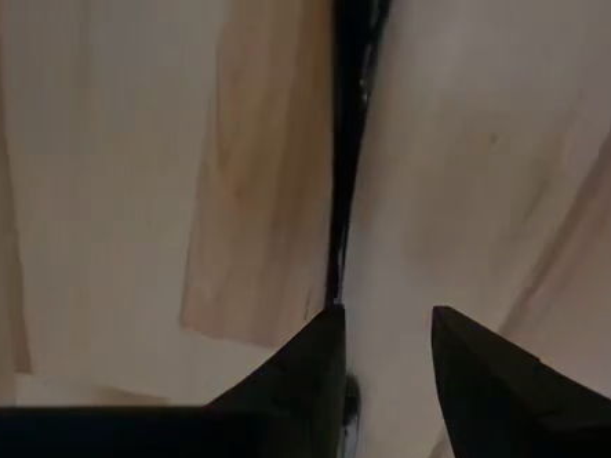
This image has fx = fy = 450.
The Euclidean distance from the gripper fingertips to the dark grey metal fork located at column 344, row 166 is 4 centimetres.
